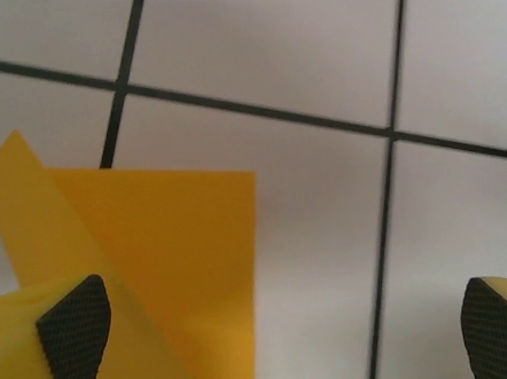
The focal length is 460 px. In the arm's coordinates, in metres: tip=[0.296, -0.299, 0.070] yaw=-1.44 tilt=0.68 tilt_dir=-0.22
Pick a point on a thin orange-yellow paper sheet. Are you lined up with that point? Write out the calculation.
Thin orange-yellow paper sheet: at (168, 237)
Going straight down, the gripper lands at: (240, 267)
Gap right in the picture ≈ -0.023 m
Gap up in the picture ≈ 0.010 m
Picture right, in the arm's axes = (cos(yaw), sin(yaw)) = (cos(-1.44), sin(-1.44)) = (0.130, -0.991)
Picture up, in the arm's axes = (-sin(yaw), cos(yaw)) = (0.991, 0.130)
Move = gap right · picture right + gap up · picture up = -0.023 · (0.130, -0.991) + 0.010 · (0.991, 0.130) = (0.007, 0.024) m
New position = tip + move = (0.296, -0.299) + (0.007, 0.024) = (0.303, -0.275) m
Length of the move = √(0.007² + 0.024²) = 0.025 m
Lined up (within 0.02 m)? 0.025 ≥ 0.02, so no
